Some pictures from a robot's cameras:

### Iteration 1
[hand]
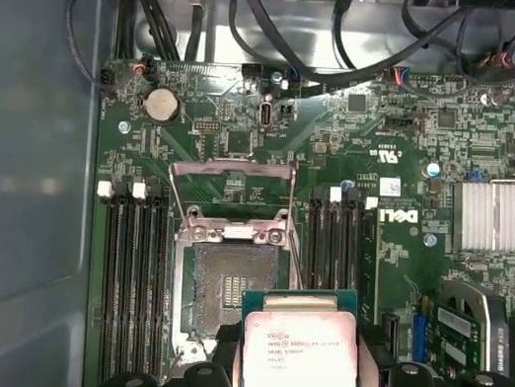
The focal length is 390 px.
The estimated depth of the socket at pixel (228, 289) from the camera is 24.0 cm.
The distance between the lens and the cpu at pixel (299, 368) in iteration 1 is 14.3 cm.

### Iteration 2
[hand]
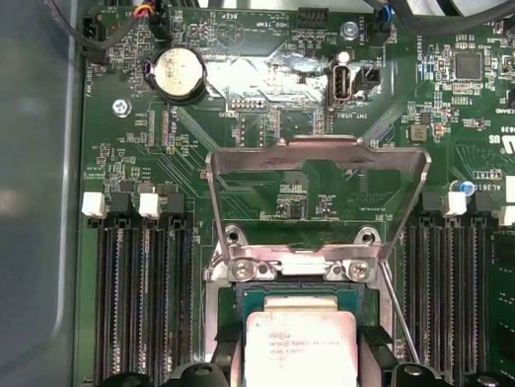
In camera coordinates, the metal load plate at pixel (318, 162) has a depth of 16.3 cm.

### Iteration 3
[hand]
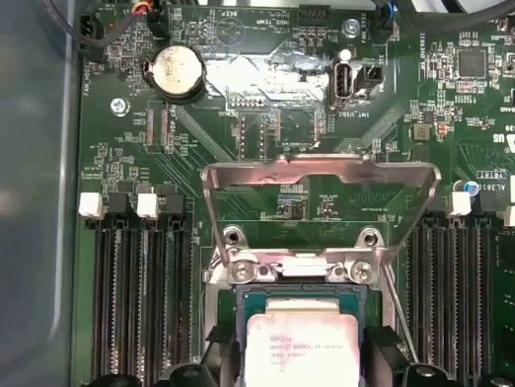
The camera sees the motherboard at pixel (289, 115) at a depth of 16.1 cm.
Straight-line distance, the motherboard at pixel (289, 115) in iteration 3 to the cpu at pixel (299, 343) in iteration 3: 9.0 cm.
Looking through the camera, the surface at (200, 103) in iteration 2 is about 16.5 cm away.
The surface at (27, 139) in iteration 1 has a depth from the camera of 18.5 cm.
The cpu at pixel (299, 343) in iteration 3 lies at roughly 14.7 cm from the camera.
